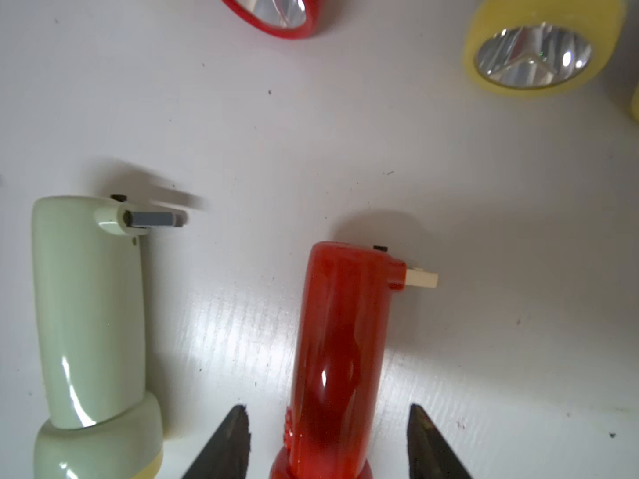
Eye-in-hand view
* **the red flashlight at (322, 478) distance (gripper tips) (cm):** 3.2
